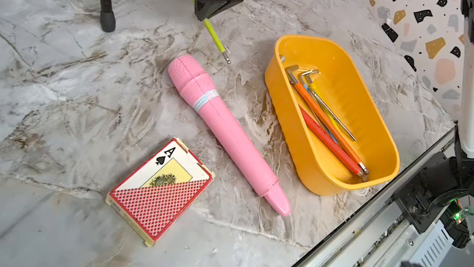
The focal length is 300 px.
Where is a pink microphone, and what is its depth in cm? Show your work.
Pixel: (193, 82)
Endpoints: (176, 58), (287, 215)
Span in the image = √((287 - 176)² + (215 - 58)²) = 192 px
True span ≈ 22.7 cm
Depth = focal length · true span / span in the image = 300 · 22.7 / 192 = 35.5 cm
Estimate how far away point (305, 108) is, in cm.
50.9
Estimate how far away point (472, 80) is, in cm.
38.1
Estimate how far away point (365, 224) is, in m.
0.447
